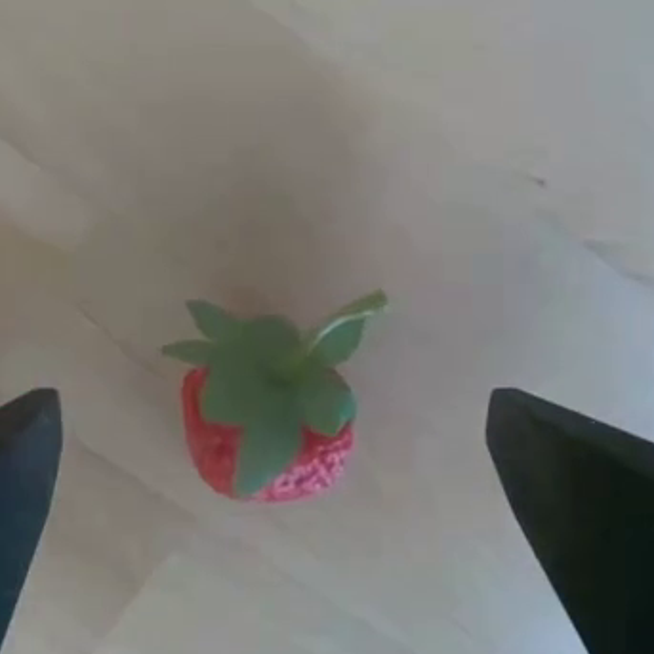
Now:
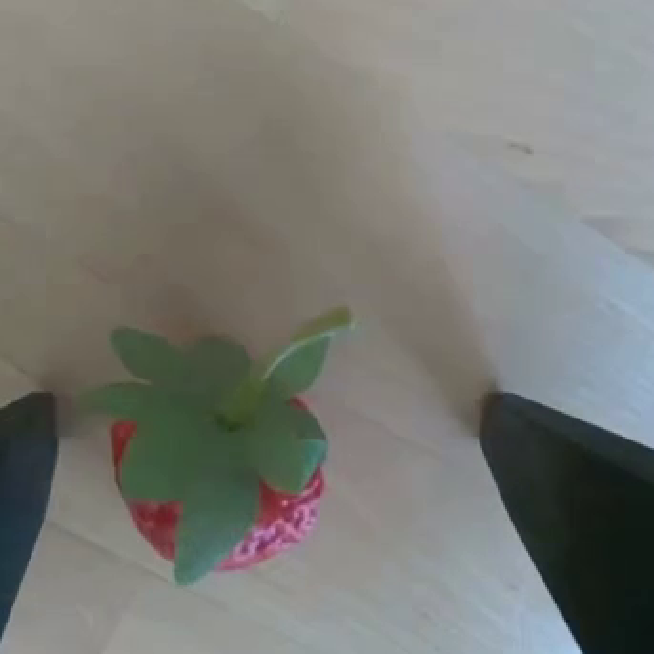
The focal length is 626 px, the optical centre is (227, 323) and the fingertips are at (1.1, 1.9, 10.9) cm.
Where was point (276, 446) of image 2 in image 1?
[319, 402]
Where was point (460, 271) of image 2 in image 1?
[479, 279]
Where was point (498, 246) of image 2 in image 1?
[512, 260]
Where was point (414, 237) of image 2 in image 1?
[443, 247]
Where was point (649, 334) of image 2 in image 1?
[639, 345]
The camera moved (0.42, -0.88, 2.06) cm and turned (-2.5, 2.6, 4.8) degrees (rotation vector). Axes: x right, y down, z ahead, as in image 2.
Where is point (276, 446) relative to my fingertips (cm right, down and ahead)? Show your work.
In image 1: (319, 402)
Lens distortion: small
Without the rotation = (319, 402) rotated by (2.5, -2.6, -4.8) degrees = (295, 367)
Shift in y = 367 - 446 = -79 px
Pixels from centre = 367 - 323 = 44 px
Depth = (focal length * move down - pixels from centre * move ahead) / shift = (626 * (-0.88) - 44 * 2.06) / (-79) = (-550.88 - 90.64) / (-79) = -641.52 / (-79) = 8.1 cm
Right of the camera = (x - centre x) * depth / focal length = (276 - 227) * 8.1 / 626 = 0.6 cm
Down from the camera = (y - centre y) * depth / focal length = (446 - 323) * 8.1 / 626 = 1.6 cm
From the fingertips = (right, down, depth) - fingertips = (0.6, 1.6, 8.1) - (1.1, 1.9, 10.9) = (-0.5, -0.3, -2.8) cm
Is that point where the fingertips would close? maybe
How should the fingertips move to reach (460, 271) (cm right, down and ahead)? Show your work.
In image 1: (479, 279)
Lens distortion: small
Without the rotation = (479, 279) rotated by (2.5, -2.6, -4.8) degrees = (442, 233)
Shift in y = 233 - 271 = -38 px
Pixels from centre = 233 - 323 = -90 px
Depth = (focal length * move down - pixels from centre * move ahead) / shift = (626 * (-0.88) - (-90) * 2.06) / (-38) = (-550.88 - (-185.4)) / (-38) = -365.48 / (-38) = 9.6 cm
Right of the camera = (x - centre x) * depth / focal length = (460 - 227) * 9.6 / 626 = 3.6 cm
Down from the camera = (y - centre y) * depth / focal length = (271 - 323) * 9.6 / 626 = -0.8 cm
From the fingertips = (right, down, depth) - fingertips = (3.6, -0.8, 9.6) - (1.1, 1.9, 10.9) = (2.5, -2.7, -1.3) cm
Is that point where the fingertips would close? no
